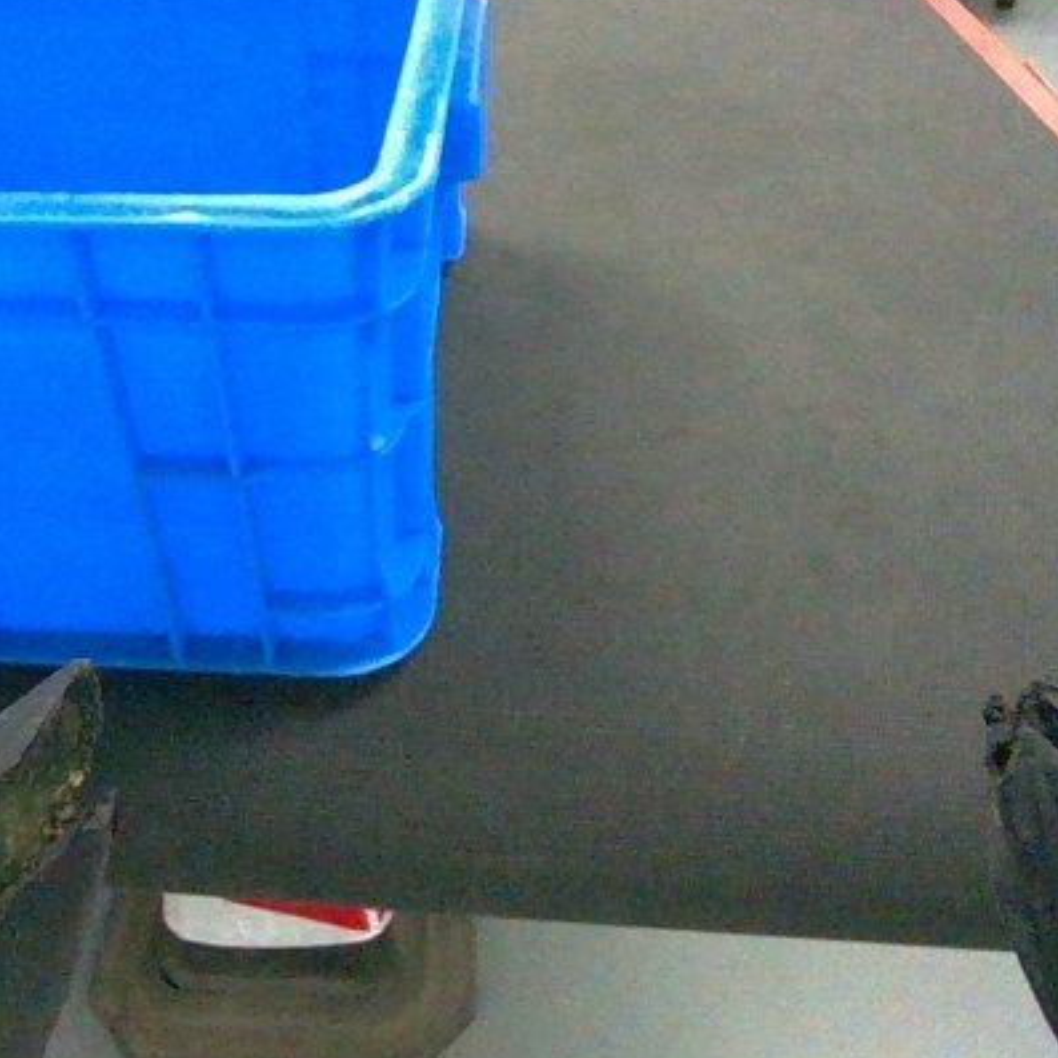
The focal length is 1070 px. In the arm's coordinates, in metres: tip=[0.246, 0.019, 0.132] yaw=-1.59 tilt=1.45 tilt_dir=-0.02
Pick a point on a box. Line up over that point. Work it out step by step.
Box: pixel (11, 243)
Where the gripper would land: below the picture
Offset right in the picture ≈ -0.108 m
Offset up in the picture ≈ 0.149 m
Picture right, in the arm's axes = (cos(yaw), sin(yaw)) = (cos(-1.59), sin(-1.59)) = (-0.019, -1.000)
Picture up, in the arm's axes = (-sin(yaw), cos(yaw)) = (1.000, -0.019)
Move = offset right · picture right + offset up · picture up = -0.108 · (-0.019, -1.000) + 0.149 · (1.000, -0.019) = (0.151, 0.105) m
Target = tip + move = (0.246, 0.019) + (0.151, 0.105) = (0.397, 0.124) m
Length of the move = √(0.151² + 0.105²) = 0.184 m
Lined up before the move (within 0.02 m)? 0.184 ≥ 0.02, so no
